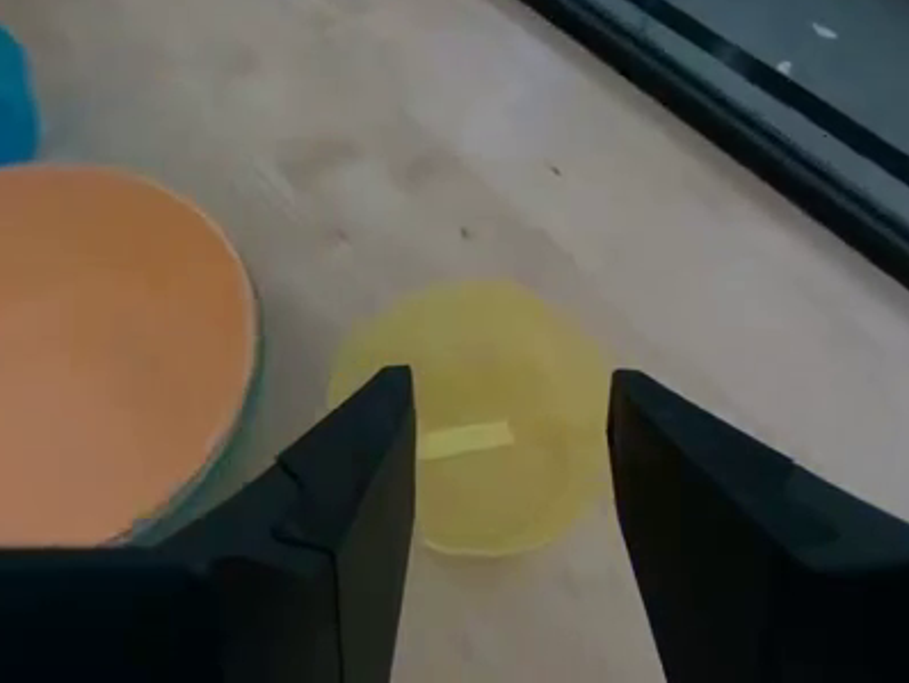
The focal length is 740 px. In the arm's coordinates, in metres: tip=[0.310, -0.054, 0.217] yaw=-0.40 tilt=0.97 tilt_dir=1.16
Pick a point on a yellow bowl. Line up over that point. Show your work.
Yellow bowl: pixel (471, 421)
Where the gripper would land: (446, 645)
Offset right in the image ~ 0.011 m
Offset up in the image ~ 0.095 m
Image right, in the arm's axes = (cos(yaw), sin(yaw)) = (cos(-0.40), sin(-0.40)) = (0.921, -0.389)
Image up, in the arm's axes = (-sin(yaw), cos(yaw)) = (0.389, 0.921)
Move = offset right * image right + offset up * image up = 0.011 * (0.921, -0.389) + 0.095 * (0.389, 0.921) = (0.047, 0.083) m
Target = tip + move = (0.310, -0.054) + (0.047, 0.083) = (0.357, 0.029) m
Distance to move = sqrt(0.047**2 + 0.083**2) = 0.095 m
Lined up to begin with (within 0.02 m)? 0.095 >= 0.02, so no
